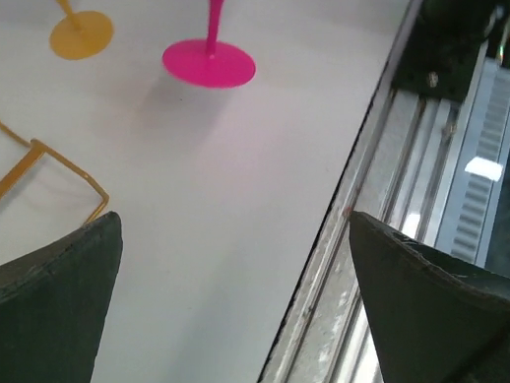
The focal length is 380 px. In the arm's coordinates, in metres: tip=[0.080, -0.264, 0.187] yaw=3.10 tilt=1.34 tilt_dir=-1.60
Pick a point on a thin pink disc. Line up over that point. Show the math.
Thin pink disc: pixel (229, 69)
Spot straight below the gripper: (249, 297)
Gap right in the image ≈ -0.009 m
Gap up in the image ≈ 0.152 m
Image right, in the arm's axes = (cos(yaw), sin(yaw)) = (cos(3.10), sin(3.10)) = (-0.999, 0.042)
Image up, in the arm's axes = (-sin(yaw), cos(yaw)) = (-0.042, -0.999)
Move = gap right * image right + gap up * image up = -0.009 * (-0.999, 0.042) + 0.152 * (-0.042, -0.999) = (0.003, -0.152) m
Goal = tip + move = (0.080, -0.264) + (0.003, -0.152) = (0.083, -0.416) m
Distance to move = sqrt(0.003^2 + (-0.152)^2) = 0.152 m
Lined up to begin with (within 0.02 m)? 0.152 >= 0.02, so no
